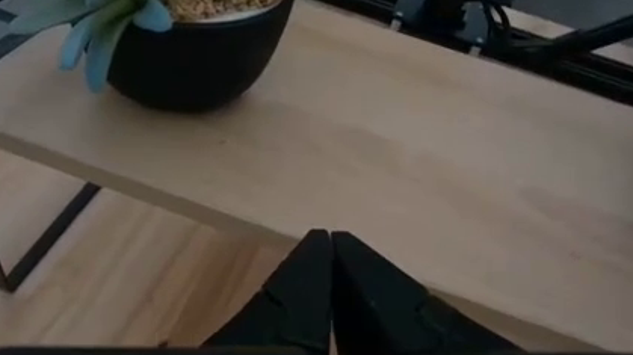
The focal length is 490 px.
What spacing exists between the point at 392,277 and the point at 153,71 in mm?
157

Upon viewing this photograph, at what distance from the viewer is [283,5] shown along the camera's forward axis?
204 millimetres

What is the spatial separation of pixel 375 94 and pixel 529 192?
0.320 feet

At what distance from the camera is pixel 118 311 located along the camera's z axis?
309 millimetres

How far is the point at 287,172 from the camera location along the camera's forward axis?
223 millimetres

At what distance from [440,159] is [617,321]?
103 mm

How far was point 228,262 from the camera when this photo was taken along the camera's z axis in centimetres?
35.4

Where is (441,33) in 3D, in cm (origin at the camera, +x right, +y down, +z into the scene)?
(16.6, -19.1, 65.9)

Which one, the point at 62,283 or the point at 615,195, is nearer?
the point at 615,195

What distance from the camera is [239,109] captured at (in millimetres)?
246

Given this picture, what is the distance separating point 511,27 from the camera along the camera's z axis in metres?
0.694

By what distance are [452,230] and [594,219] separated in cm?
8.1

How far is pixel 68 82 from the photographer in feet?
0.759

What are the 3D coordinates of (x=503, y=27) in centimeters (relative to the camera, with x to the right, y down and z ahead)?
(25.2, -20.2, 67.1)

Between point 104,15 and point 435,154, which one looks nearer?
point 104,15

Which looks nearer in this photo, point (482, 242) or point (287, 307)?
point (287, 307)

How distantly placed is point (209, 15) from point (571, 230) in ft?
0.630

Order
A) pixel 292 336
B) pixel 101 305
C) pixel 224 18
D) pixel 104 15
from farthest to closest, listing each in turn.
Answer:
pixel 101 305, pixel 224 18, pixel 104 15, pixel 292 336

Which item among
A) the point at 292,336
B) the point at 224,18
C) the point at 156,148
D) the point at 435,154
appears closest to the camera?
the point at 292,336

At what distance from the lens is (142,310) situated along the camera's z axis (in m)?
0.314

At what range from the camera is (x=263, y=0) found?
19.6 cm

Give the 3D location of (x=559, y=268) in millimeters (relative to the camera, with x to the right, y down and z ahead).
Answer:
(107, 40, 220)

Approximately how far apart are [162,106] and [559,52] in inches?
22.69
